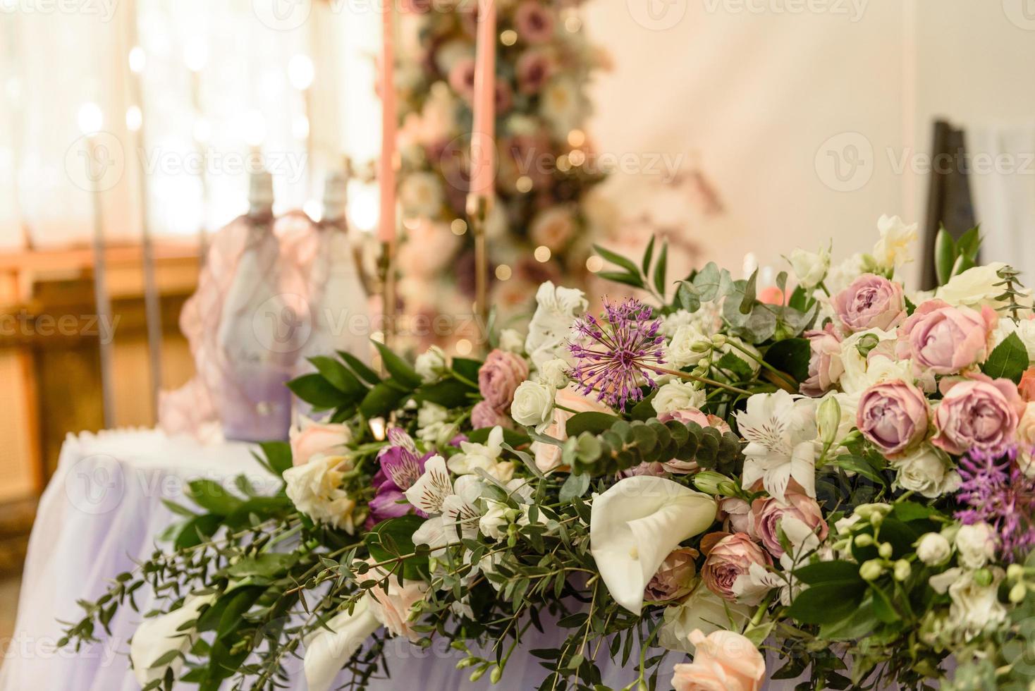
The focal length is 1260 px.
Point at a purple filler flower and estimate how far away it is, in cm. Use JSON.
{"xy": [617, 352], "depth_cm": 86.2}
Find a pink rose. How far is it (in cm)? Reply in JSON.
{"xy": [946, 336], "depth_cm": 78.0}
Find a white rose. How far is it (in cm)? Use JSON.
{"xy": [322, 491], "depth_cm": 100.4}
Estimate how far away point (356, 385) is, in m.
1.136
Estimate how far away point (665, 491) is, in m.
0.815
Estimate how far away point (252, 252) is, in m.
1.450
